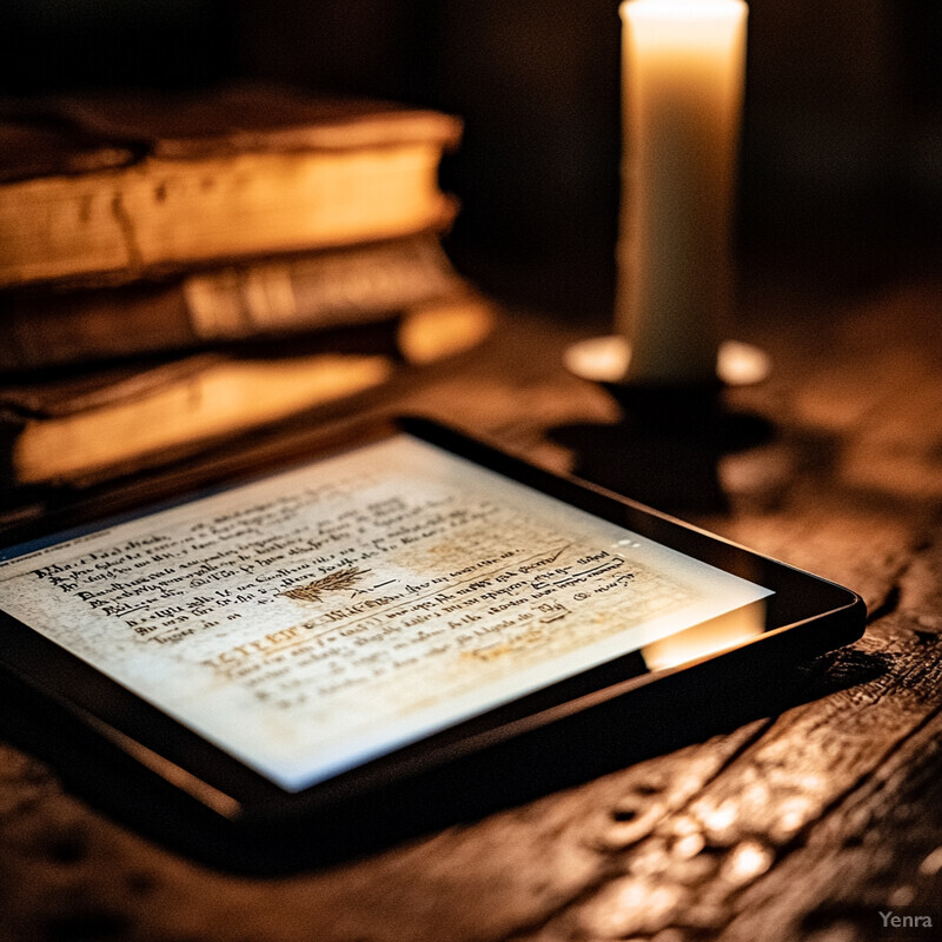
From this vantage point, how far off is the spot at (470,370) in metres? Answer: Approximately 0.86 meters.
what is distance between the candle base at (619,356) and the spot at (470,370)
(Unit: metres) Answer: I'd say 0.08 meters.
what is distance of the spot at (93,261) to the camera
(Unit: metres) Answer: The camera is 0.74 meters from the spot at (93,261).
Length of the straight line joining the spot at (572,776) and the spot at (430,510) in metres? Answer: It's about 0.14 meters.
